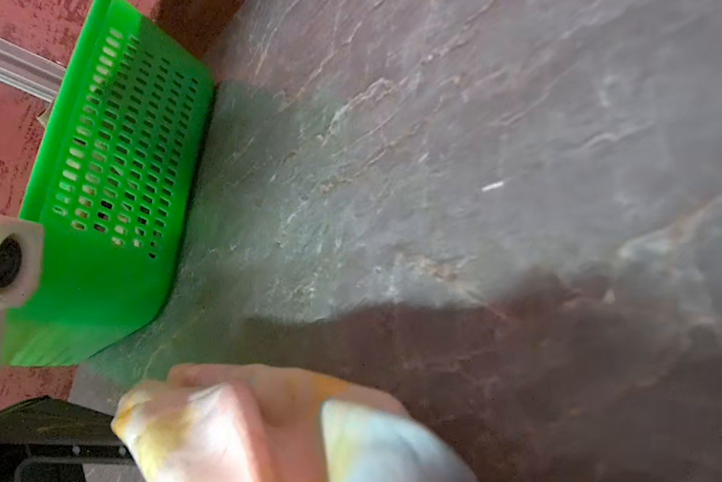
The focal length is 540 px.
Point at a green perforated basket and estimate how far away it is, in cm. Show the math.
Pixel: (108, 191)
Edges: (37, 158), (189, 191)
Size in pixels = √((189 - 37)² + (191 - 158)²) = 156 px
Actual size ≈ 10.0 cm
Depth = focal length · actual size / size in pixels = 540 · 10.0 / 156 = 34.6 cm
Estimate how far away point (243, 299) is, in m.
0.247
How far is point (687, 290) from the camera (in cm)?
8.7
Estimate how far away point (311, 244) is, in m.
0.204
